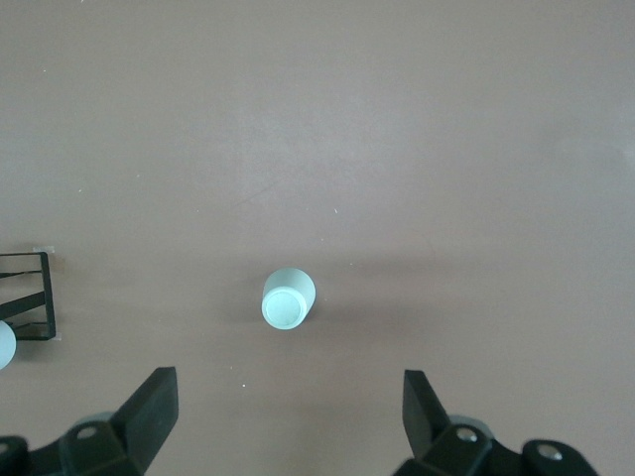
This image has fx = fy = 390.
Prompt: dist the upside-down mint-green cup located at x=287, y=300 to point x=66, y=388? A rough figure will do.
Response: Just about 39 centimetres.

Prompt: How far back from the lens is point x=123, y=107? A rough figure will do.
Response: Around 54 centimetres.

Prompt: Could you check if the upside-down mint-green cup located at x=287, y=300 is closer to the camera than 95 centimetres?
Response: Yes

